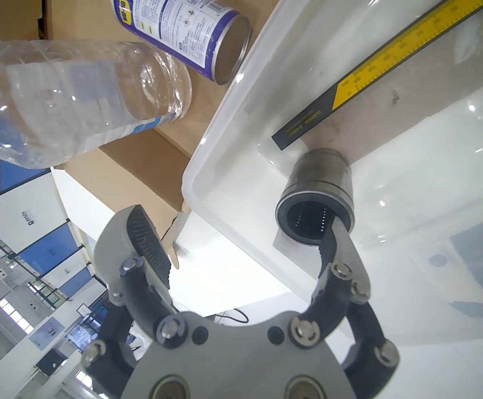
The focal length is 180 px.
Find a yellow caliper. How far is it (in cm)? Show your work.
Location: (377, 72)
Edge pixels: (368, 56), (382, 77)
Apparent size = √((382 - 368)² + (77 - 56)²) = 25 px
Real size ≈ 1.6 cm
Depth = focal length × real size / apparent size = 180 × 1.6 / 25 = 11.5 cm
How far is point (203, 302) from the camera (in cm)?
52.7
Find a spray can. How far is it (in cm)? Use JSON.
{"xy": [180, 34], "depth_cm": 10.8}
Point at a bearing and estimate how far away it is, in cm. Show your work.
Location: (315, 189)
Edge pixels: (279, 200), (352, 194)
Apparent size = √((352 - 279)² + (200 - 194)²) = 73 px
Real size ≈ 4.8 cm
Depth = focal length × real size / apparent size = 180 × 4.8 / 73 = 11.8 cm
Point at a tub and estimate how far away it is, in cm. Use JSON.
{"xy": [227, 114], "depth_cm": 7.8}
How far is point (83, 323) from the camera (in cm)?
428.8
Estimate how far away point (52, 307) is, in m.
3.93
